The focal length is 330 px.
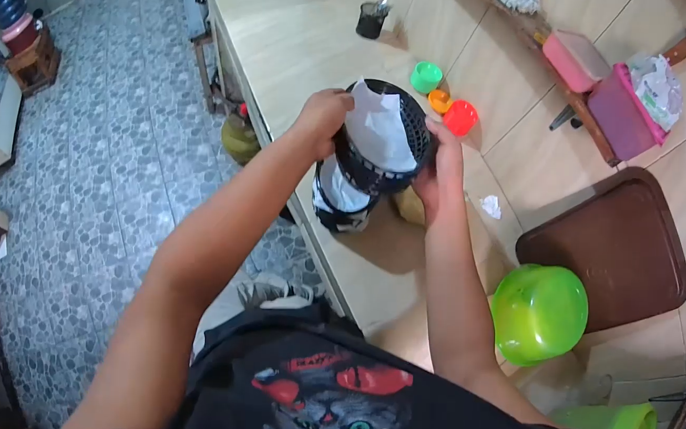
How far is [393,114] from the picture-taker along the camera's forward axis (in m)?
0.545

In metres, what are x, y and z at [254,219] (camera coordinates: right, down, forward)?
(-0.099, 0.006, 0.353)

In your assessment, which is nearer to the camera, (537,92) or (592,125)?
(592,125)

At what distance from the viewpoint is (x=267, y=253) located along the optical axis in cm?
146.0

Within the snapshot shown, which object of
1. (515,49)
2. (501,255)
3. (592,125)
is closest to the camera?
(592,125)

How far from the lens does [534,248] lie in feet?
2.224

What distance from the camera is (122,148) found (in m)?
1.448

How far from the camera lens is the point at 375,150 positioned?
18.80 inches

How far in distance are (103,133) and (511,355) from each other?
2070 millimetres

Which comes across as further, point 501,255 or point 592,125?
point 501,255

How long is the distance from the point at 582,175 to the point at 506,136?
0.772ft

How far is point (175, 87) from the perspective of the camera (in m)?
1.690

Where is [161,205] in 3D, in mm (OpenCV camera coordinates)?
(-893, -40, 1417)

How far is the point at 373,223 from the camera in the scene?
2.401ft

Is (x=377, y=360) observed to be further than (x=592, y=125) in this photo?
No

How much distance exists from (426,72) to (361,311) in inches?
26.12

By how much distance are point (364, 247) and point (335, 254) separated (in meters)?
0.102

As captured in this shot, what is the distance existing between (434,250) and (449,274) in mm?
44

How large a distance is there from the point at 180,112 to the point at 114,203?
64.2cm

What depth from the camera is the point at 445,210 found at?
0.443 m

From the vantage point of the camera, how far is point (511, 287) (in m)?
0.564

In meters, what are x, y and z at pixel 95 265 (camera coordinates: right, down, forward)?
(-1.237, 0.268, 1.260)

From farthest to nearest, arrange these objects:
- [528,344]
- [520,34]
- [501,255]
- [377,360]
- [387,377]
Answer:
1. [501,255]
2. [528,344]
3. [520,34]
4. [377,360]
5. [387,377]
